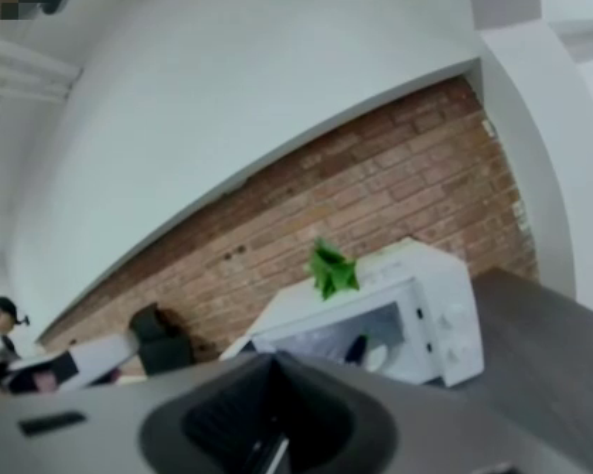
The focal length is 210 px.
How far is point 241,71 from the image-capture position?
1.970 feet

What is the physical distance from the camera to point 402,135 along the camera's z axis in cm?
64.5

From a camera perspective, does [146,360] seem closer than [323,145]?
No

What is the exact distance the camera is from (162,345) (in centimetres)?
78.3

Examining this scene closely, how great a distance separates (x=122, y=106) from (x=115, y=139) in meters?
0.161

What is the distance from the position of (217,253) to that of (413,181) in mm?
767

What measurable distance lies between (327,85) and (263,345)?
0.700 meters

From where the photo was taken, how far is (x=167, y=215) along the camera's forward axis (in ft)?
2.330

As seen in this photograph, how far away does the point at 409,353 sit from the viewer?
0.407 metres

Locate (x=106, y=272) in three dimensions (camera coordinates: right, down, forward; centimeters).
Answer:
(-100.5, 17.7, 86.9)

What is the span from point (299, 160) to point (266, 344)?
586mm

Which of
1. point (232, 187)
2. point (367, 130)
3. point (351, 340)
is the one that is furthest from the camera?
point (232, 187)

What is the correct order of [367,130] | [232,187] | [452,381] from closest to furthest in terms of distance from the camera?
[452,381]
[367,130]
[232,187]

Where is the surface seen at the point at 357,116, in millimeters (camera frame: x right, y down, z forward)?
(209, -405, 667)

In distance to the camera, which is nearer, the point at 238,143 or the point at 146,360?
the point at 238,143

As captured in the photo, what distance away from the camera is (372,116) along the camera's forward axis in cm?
65.7

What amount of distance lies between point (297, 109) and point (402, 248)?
0.476 m

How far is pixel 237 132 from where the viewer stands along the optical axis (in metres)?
0.624

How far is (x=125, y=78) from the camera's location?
0.714 metres

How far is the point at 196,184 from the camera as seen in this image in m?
0.672

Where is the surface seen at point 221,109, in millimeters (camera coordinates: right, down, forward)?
(-239, -428, 627)

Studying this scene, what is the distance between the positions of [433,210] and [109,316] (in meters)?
1.871
